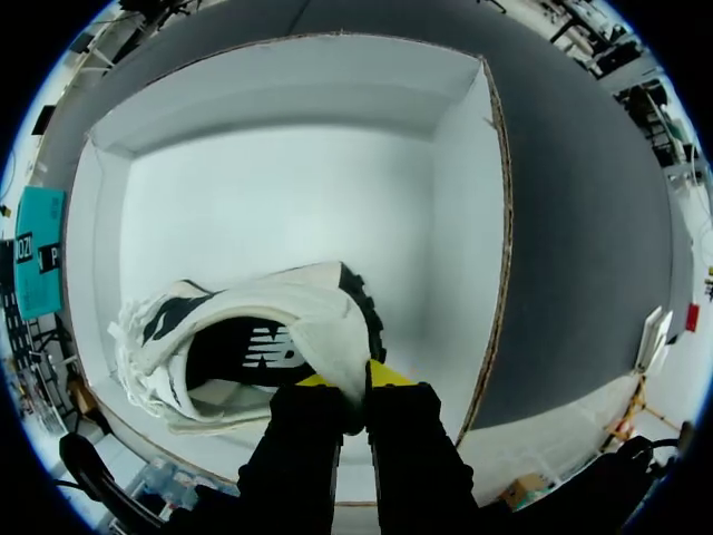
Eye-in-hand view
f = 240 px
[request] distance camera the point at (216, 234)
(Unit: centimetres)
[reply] 18.6 centimetres
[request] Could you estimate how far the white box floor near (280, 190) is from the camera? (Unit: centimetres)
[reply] 18.5 centimetres
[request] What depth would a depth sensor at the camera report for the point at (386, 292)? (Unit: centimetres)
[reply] 19.2 centimetres
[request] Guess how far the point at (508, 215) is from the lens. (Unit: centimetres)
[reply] 8.9 centimetres
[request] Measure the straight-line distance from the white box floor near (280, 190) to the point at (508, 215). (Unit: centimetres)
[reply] 17.1 centimetres
